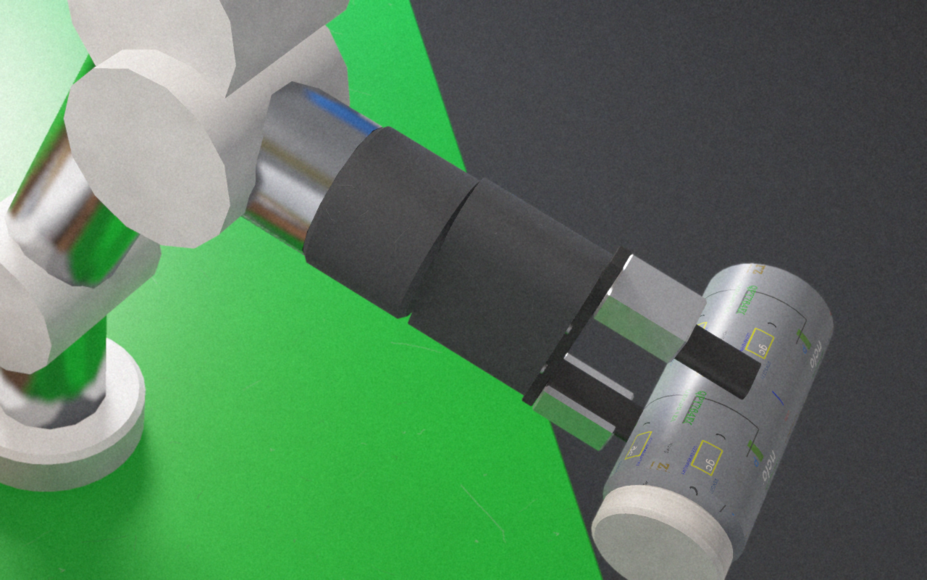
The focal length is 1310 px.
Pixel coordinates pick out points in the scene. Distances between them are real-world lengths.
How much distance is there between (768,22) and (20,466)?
91.20 inches

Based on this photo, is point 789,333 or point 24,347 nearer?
point 789,333

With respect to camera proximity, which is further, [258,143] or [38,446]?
[38,446]

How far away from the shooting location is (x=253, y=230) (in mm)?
1015

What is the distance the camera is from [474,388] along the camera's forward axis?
942mm

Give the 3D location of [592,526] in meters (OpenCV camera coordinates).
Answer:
(0.053, 0.097, 0.537)

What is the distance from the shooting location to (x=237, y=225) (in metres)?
1.02

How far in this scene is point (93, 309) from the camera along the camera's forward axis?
732mm

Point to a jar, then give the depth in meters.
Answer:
(714,436), 0.531 meters

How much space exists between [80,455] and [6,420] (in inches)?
2.01

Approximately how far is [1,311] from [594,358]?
1341mm

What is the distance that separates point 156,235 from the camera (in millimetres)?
583

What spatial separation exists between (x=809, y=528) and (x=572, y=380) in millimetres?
1320

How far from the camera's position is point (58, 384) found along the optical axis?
2.550 ft

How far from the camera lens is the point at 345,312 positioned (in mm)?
971

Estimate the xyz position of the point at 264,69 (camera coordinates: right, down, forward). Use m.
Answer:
(-0.085, -0.094, 0.561)

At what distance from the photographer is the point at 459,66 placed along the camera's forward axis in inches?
96.93

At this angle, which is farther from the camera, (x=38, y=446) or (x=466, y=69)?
(x=466, y=69)
